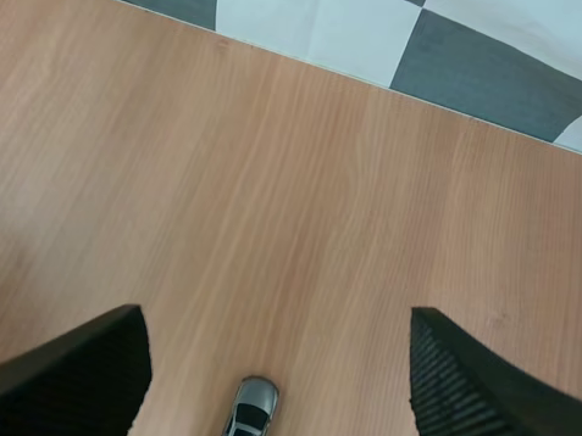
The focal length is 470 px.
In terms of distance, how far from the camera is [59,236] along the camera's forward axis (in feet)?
1.112

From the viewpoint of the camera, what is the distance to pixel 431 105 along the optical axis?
1.313 feet

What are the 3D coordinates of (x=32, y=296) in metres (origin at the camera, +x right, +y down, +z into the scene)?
(-0.169, 0.051, 0.326)

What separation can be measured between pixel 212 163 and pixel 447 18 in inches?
8.12

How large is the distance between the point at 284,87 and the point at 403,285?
188 mm

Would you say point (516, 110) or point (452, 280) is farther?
point (516, 110)

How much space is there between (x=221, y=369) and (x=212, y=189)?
0.421 ft

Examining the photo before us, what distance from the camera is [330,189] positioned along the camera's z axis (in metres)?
0.368

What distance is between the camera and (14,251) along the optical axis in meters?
0.334

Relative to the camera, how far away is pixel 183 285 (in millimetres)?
336

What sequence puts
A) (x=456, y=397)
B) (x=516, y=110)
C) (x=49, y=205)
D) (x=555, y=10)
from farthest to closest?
(x=516, y=110) > (x=49, y=205) > (x=555, y=10) > (x=456, y=397)

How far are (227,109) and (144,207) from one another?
3.99 inches

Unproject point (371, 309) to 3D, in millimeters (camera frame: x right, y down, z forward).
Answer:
(59, 67, 343)

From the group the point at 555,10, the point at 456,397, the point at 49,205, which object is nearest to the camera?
the point at 456,397

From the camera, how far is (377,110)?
393 mm

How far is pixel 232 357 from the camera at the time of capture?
12.80 inches

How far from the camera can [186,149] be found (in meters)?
0.367

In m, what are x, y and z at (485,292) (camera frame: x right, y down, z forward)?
(0.149, 0.058, 0.354)

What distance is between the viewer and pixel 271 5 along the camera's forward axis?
14.62 inches

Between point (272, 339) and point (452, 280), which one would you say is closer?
point (272, 339)

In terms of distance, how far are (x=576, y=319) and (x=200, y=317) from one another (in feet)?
0.936

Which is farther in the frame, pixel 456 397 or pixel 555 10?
pixel 555 10

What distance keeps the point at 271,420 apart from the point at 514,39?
1.019 ft
